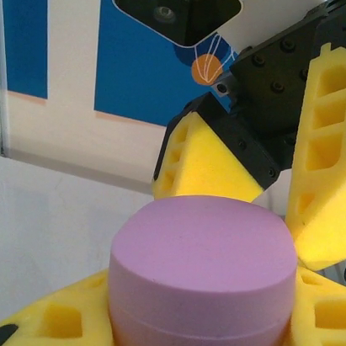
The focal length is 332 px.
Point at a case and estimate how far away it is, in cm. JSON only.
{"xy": [203, 273], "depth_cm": 5.6}
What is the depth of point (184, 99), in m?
0.68
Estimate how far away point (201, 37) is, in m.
0.14
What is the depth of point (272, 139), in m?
0.17
